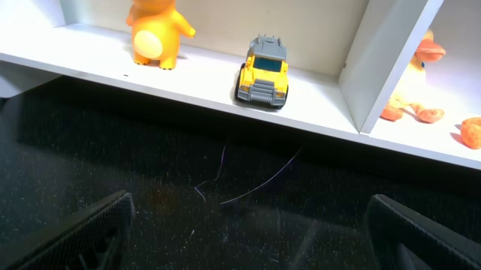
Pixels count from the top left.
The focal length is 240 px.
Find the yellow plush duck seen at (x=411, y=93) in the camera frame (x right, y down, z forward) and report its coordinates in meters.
0.236, -0.057, 0.323
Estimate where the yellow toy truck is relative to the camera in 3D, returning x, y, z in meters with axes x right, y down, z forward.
0.032, -0.060, 0.273
